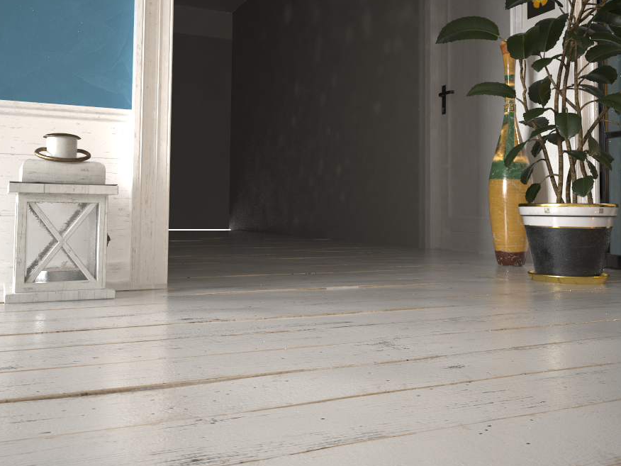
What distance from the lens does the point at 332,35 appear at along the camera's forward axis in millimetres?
5774

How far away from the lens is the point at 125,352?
3.73 ft

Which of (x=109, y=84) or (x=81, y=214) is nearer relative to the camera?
(x=81, y=214)

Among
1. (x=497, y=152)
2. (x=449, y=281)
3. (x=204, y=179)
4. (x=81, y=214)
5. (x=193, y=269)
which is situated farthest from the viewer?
(x=204, y=179)

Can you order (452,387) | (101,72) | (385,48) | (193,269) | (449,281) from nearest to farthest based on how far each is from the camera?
(452,387) → (101,72) → (449,281) → (193,269) → (385,48)

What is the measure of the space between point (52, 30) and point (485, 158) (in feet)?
9.54

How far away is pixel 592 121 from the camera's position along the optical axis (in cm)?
302

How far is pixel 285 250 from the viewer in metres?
4.09

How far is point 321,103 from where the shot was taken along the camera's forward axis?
5.99 m

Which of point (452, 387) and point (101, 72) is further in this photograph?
point (101, 72)

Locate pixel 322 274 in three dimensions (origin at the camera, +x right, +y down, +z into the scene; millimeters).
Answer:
(47, 166, 2588)

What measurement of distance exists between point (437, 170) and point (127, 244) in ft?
9.50

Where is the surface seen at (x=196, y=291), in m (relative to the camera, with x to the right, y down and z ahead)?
(-0.36, 0.18, 1.97)

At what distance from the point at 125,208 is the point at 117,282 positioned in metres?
0.25

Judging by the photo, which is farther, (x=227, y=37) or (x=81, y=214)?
(x=227, y=37)

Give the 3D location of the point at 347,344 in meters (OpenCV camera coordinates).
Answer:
(0.07, 0.21, 1.24)

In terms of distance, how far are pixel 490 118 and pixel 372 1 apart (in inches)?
67.8

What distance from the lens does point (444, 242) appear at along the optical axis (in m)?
4.49

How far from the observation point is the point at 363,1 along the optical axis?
17.2 ft

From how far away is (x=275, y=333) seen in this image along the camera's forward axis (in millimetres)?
1337

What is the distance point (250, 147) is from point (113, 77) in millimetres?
5703

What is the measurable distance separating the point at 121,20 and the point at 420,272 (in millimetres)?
1566

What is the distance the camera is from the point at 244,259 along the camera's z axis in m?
3.34
